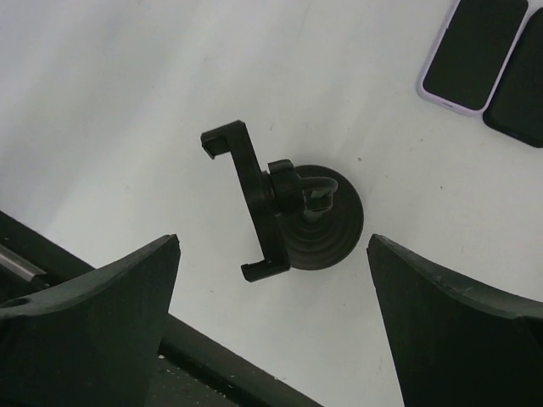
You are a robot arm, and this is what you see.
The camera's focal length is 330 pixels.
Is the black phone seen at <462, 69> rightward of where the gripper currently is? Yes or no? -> Yes
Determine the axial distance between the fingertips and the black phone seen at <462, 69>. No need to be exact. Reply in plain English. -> In the pointing direction, the distance still to close between the jaws and the black phone seen at <462, 69> is 26 cm.
